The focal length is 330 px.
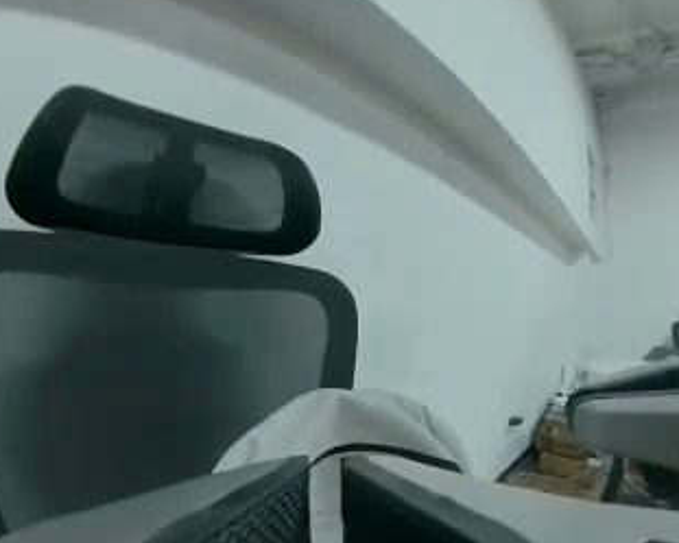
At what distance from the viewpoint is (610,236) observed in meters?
2.327

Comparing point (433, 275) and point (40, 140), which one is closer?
point (40, 140)

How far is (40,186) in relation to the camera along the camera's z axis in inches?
9.05

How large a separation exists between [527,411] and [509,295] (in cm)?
67.0

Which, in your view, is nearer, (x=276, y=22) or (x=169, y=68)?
(x=169, y=68)

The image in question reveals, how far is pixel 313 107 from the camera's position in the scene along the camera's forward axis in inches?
22.62

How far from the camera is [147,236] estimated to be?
1.048 feet

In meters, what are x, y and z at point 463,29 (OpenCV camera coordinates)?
(0.303, -0.588, 0.688)

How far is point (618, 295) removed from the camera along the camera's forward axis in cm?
221.9

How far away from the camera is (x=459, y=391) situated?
0.906 meters

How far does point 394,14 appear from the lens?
0.494 m

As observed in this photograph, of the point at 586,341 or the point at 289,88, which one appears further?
the point at 586,341

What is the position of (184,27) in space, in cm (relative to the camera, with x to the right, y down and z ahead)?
(-22.6, -37.5, 41.0)

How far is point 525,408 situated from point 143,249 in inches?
64.17

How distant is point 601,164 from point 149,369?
3.279 m

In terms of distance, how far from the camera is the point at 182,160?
354mm

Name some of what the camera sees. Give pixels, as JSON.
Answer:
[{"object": "white bag fabric", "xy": [350, 439]}]

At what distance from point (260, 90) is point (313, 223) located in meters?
0.258
